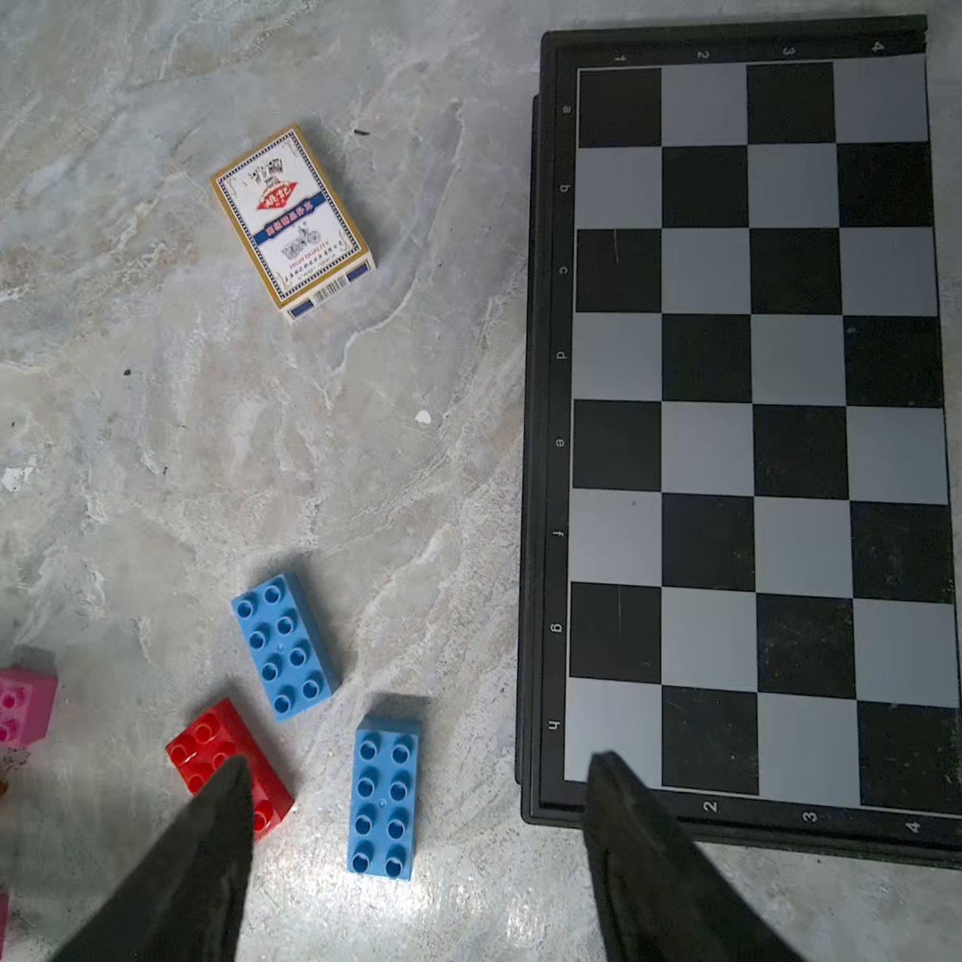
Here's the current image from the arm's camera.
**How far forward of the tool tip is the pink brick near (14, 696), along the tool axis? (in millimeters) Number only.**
142

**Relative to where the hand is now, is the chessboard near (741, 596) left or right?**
right

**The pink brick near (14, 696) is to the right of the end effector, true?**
No.

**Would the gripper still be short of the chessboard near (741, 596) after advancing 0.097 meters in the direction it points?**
Yes.

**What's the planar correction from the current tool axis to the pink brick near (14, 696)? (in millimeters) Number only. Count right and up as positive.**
(-212, -137)

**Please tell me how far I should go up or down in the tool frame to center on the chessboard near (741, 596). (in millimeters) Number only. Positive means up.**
-61

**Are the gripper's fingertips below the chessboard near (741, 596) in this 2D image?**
Yes.

